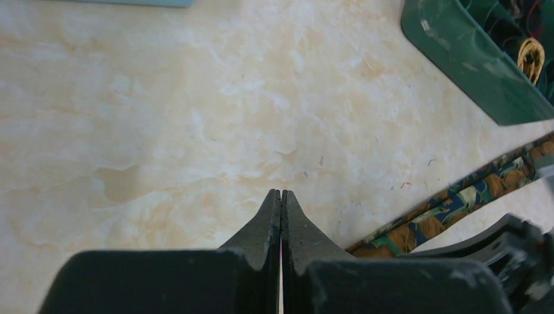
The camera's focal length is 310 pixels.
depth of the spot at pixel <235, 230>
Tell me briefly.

Estimated at 268 mm.

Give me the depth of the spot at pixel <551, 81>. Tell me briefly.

It's about 488 mm away.

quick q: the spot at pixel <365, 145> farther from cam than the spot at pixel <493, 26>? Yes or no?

No

